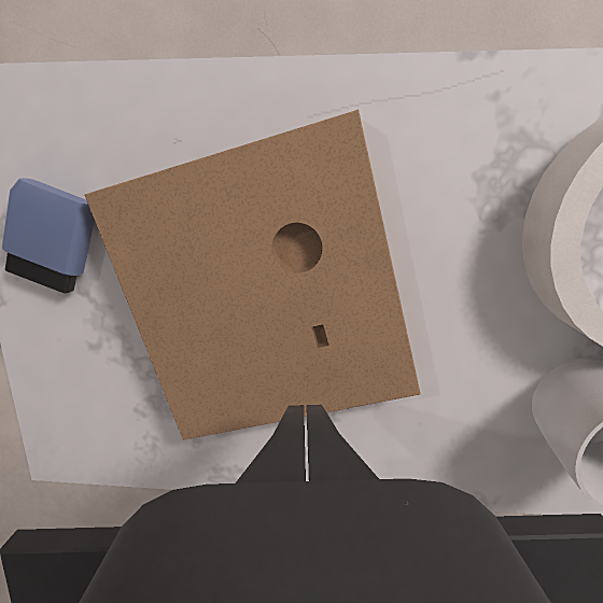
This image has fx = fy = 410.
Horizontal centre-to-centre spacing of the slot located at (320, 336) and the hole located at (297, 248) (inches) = 1.5
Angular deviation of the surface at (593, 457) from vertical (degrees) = 6
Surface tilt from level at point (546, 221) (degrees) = 90
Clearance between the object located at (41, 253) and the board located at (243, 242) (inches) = 0.3
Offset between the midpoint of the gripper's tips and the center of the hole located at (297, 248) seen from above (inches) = 2.2
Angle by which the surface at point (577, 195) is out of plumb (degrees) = 90
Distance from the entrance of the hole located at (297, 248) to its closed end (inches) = 0.3
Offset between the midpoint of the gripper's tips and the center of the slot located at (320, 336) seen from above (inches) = 0.7
